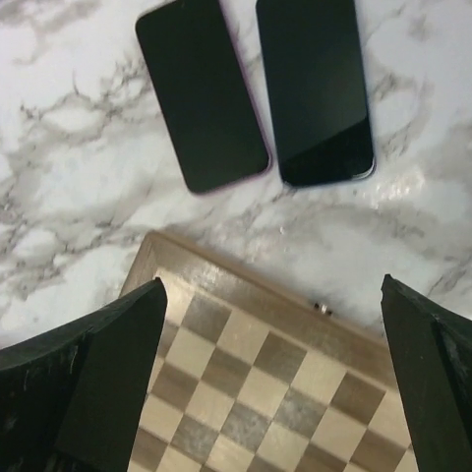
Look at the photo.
the phone at (193, 66) offset left or right of the fingertips: 6.5cm left
gripper approach distance the phone at (193, 66): 20.7cm
approach-axis distance from the fingertips to the chessboard at (265, 385): 1.8cm
